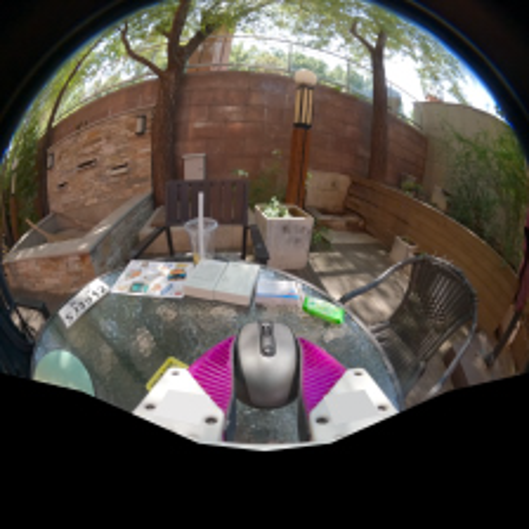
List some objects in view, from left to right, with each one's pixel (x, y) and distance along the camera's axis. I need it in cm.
- sticker sheet: [142, 277]; 47.7 cm
- yellow plastic object: [168, 362]; 29.1 cm
- clear plastic cup: [192, 227]; 52.4 cm
- open book: [216, 279]; 45.8 cm
- dark wooden chair: [225, 201]; 110.1 cm
- white square planter: [286, 239]; 173.8 cm
- green plastic packet: [324, 310]; 41.2 cm
- white square planter: [402, 249]; 203.2 cm

